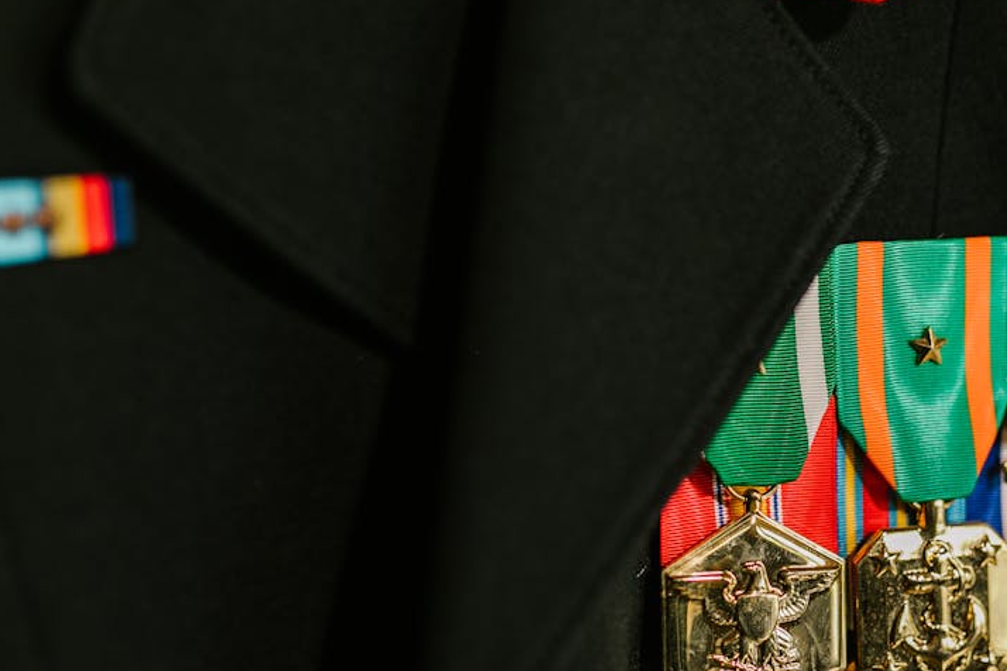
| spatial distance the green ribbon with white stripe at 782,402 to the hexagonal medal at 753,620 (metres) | 0.041 |
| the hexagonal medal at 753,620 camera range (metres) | 0.353 |
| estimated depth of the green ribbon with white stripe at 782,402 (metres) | 0.354 |
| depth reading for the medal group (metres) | 0.372 |
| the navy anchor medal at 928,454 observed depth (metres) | 0.368 |
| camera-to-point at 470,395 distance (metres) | 0.310 |
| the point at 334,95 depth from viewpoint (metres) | 0.313 |
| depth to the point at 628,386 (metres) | 0.317 |
